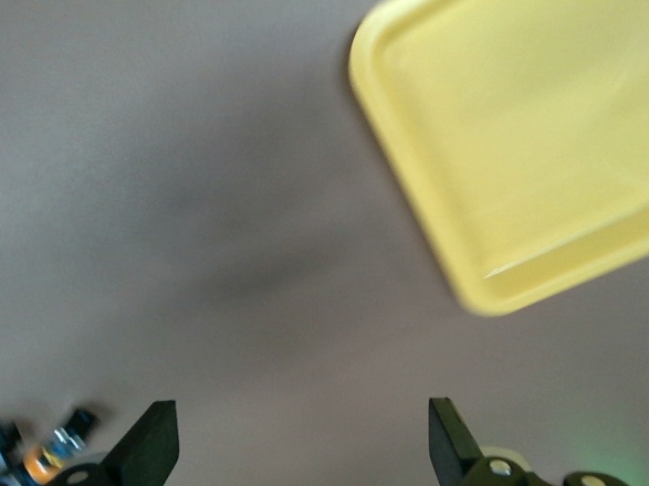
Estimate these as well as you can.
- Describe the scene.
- A yellow tray with rounded corners lies on a plain grey surface, partly cut off at the upper right. Two dark gripper fingers show along the bottom edge. A small blurry item with orange and black parts is at the lower left.
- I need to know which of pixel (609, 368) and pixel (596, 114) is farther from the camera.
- Pixel (609, 368).
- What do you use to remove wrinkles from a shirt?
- An iron
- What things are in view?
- Yellow tray, grey surface, dark gripper fingers, small orange-and-black item
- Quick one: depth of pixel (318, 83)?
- Roughly 0.306 m.
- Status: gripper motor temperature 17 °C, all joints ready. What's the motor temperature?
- 17 °C
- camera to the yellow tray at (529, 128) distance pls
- Roughly 0.323 m.
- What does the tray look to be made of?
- It looks like smooth, slightly shiny plastic.
